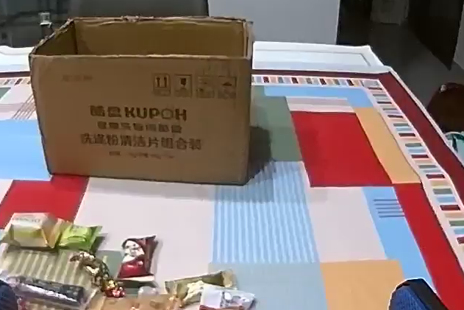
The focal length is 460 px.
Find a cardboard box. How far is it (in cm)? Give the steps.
Location: (149, 99)
Edges: (34, 100), (251, 100)
Size in the image = 251 - 34 = 217 px
Actual size ≈ 22.8 cm
Depth = focal length * actual size / size in the image = 460 * 22.8 / 217 = 48.3 cm
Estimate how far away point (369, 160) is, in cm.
54.1
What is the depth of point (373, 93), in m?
0.707
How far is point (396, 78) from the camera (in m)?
0.756
